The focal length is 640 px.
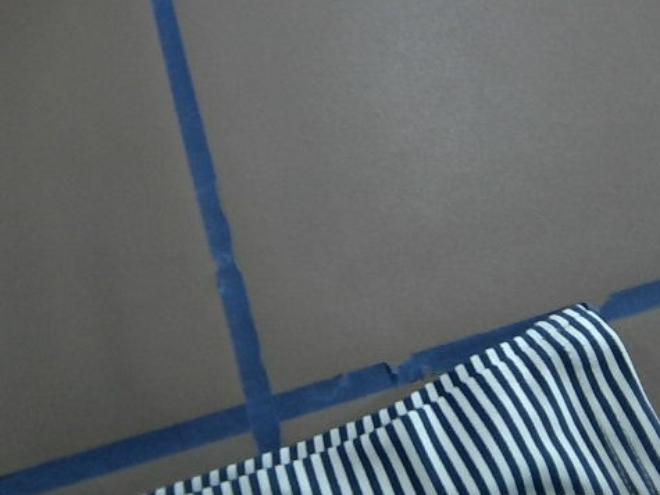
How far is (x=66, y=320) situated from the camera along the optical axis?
254 millimetres

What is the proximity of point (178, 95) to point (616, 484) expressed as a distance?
233 mm

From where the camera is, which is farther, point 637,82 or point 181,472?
point 637,82

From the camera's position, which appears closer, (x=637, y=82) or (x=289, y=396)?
(x=289, y=396)

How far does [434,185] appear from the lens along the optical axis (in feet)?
0.872

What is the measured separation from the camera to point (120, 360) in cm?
24.7

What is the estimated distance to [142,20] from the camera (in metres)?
0.306

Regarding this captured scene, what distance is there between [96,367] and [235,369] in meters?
0.052

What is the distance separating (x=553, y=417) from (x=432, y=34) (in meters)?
0.176

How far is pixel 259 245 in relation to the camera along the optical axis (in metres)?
0.260

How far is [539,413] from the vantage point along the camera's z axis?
222mm

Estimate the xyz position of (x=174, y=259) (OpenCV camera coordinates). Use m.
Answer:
(-0.062, 0.005, 0.260)

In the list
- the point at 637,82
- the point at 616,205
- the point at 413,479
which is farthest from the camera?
the point at 637,82

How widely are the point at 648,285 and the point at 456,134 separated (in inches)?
3.87

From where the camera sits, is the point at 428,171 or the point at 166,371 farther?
the point at 428,171

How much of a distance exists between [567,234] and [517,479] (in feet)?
0.320

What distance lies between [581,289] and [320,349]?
103 millimetres

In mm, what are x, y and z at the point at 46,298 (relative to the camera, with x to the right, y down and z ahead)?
(-111, 20, 258)

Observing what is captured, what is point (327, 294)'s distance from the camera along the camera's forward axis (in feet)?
0.824

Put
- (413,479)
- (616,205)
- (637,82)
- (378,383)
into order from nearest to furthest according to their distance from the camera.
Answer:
(413,479) < (378,383) < (616,205) < (637,82)

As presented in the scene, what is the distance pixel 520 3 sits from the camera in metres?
0.298

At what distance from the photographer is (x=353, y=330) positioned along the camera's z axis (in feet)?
0.805

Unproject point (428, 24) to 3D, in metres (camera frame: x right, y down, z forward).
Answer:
(0.046, -0.105, 0.296)
